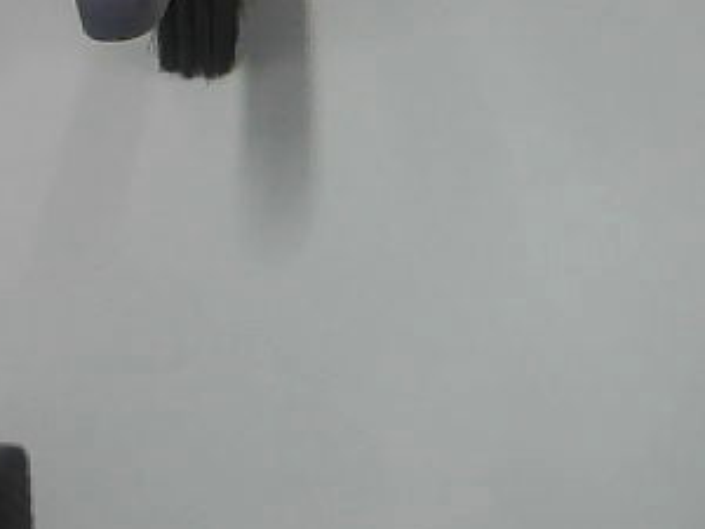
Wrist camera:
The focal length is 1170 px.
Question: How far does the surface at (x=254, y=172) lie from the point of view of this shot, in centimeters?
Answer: 52.7 cm.

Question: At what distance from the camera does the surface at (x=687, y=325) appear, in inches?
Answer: 17.8 in.

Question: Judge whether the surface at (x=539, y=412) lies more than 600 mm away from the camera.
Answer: No.

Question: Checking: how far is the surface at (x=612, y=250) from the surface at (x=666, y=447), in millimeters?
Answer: 95 mm.

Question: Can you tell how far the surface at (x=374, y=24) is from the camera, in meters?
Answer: 0.592 m.

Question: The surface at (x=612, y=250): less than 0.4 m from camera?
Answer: No.

